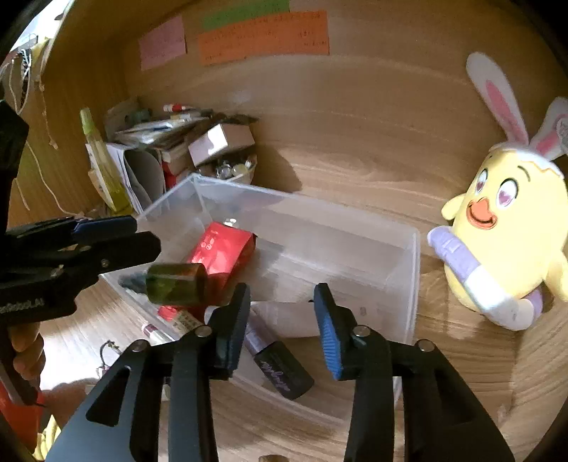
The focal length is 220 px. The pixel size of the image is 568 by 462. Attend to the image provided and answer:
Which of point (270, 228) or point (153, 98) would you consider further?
point (153, 98)

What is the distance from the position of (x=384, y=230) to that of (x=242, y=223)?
163 millimetres

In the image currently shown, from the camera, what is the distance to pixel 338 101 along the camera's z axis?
0.760ft

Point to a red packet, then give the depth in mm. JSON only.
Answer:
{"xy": [222, 254], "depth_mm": 222}

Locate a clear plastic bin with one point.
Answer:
[414,266]

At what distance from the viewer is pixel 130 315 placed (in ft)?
0.650

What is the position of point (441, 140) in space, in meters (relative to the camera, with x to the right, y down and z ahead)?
(0.198, -0.118, 0.196)

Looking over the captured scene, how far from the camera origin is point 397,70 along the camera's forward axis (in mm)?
170

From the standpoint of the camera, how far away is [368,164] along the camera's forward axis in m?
0.270

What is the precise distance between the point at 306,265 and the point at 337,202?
0.137 m

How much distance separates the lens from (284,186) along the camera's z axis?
35.4cm

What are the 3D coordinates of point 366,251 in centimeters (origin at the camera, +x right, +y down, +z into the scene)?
(8.5, 1.5, 20.6)

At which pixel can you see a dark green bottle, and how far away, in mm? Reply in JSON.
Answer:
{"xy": [176, 288], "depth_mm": 172}

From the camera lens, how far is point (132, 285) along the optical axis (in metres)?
0.180

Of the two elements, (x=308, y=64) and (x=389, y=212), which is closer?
(x=308, y=64)

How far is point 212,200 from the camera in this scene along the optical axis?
0.259 m

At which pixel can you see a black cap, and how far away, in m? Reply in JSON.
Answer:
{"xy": [277, 359], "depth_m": 0.137}

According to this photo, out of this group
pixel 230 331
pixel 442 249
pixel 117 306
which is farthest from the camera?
pixel 117 306

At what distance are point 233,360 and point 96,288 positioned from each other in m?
0.285

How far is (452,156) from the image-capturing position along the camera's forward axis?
19.9 centimetres

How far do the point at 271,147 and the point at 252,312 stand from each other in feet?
0.828
